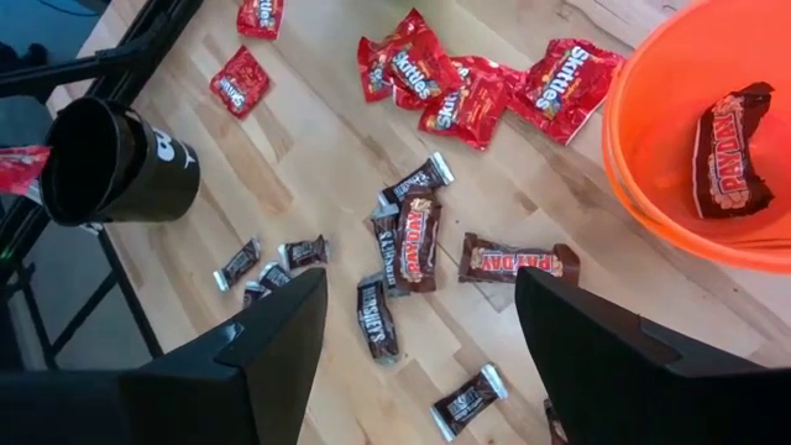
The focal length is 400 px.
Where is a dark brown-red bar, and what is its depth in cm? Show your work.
Position in the image: (726, 146)
Edges: (732, 218), (733, 92)
Span in pixels = √((733 - 732)² + (218 - 92)²) = 126 px
Real span ≈ 8.7 cm
Depth = focal length × real span / span in pixels = 400 × 8.7 / 126 = 27.6 cm
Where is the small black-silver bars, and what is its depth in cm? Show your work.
Position in the image: (376, 317)
Edges: (365, 278), (385, 362)
Span in pixels = √((385 - 365)² + (362 - 278)²) = 86 px
Real span ≈ 8.1 cm
Depth = focal length × real span / span in pixels = 400 × 8.1 / 86 = 37.7 cm
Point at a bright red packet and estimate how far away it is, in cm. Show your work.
Position in the image: (571, 84)
Edges: (537, 125), (595, 45)
Span in pixels = √((595 - 537)² + (125 - 45)²) = 99 px
Real span ≈ 7.7 cm
Depth = focal length × real span / span in pixels = 400 × 7.7 / 99 = 31.1 cm
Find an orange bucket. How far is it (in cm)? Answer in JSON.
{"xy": [692, 147], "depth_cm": 29.5}
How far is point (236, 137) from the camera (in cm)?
49.8
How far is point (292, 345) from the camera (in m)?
0.078
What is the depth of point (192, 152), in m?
0.522
